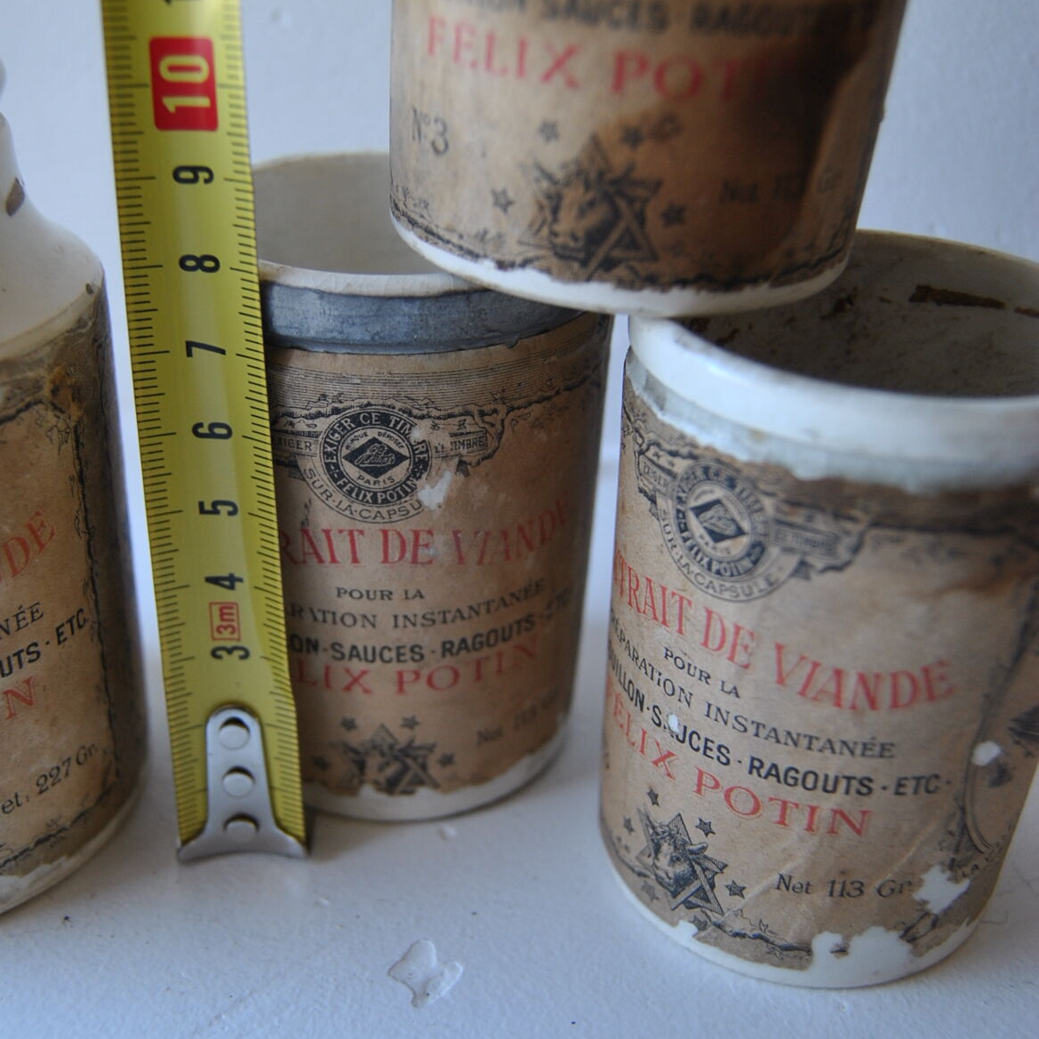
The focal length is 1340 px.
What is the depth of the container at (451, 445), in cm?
19.3
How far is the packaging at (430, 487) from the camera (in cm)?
19.3
